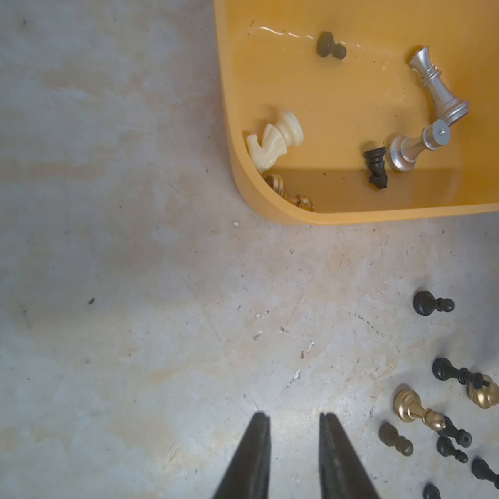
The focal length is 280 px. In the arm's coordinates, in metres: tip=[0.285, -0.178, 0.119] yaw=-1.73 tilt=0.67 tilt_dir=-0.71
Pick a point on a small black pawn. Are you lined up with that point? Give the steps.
Small black pawn: pixel (428, 304)
Where the gripper would land if lowered straight down: (226, 352)
Gap right in the picture ~ 0.172 m
Gap up in the picture ~ 0.028 m
Picture right, in the arm's axes = (cos(yaw), sin(yaw)) = (cos(-1.73), sin(-1.73)) = (-0.159, -0.987)
Picture up, in the arm's axes = (-sin(yaw), cos(yaw)) = (0.987, -0.159)
Move = gap right * picture right + gap up * picture up = 0.172 * (-0.159, -0.987) + 0.028 * (0.987, -0.159) = (0.000, -0.174) m
Target = tip + move = (0.285, -0.178) + (0.000, -0.174) = (0.285, -0.352) m
Distance to move = sqrt(0.000**2 + (-0.174)**2) = 0.174 m
Lined up (within 0.02 m)? 0.174 >= 0.02, so no
